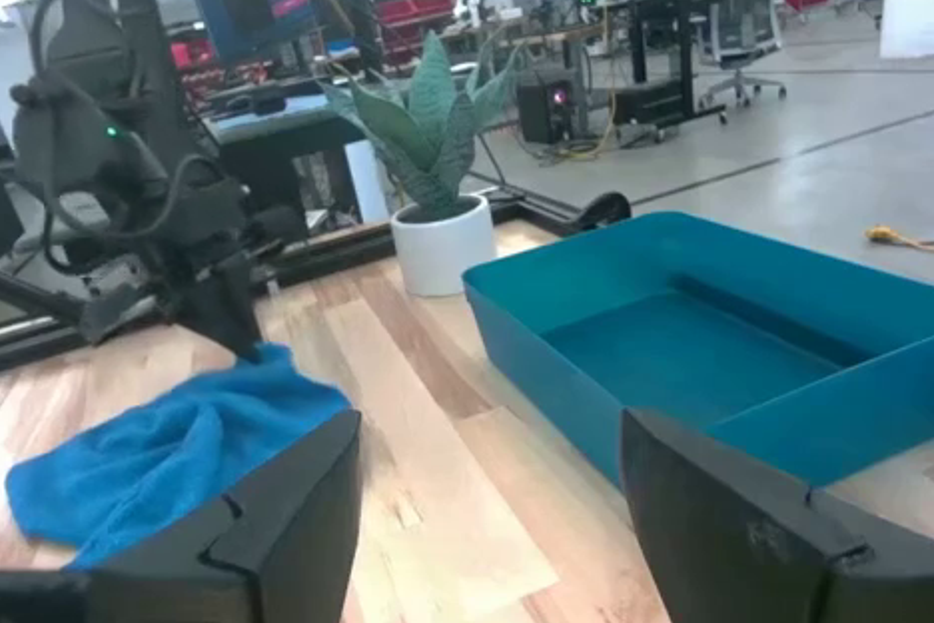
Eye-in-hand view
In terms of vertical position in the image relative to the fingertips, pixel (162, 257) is further up.
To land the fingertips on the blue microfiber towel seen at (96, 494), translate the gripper 22 centimetres to the left, 19 centimetres down and 25 centimetres forward.
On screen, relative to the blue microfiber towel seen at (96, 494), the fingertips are higher.
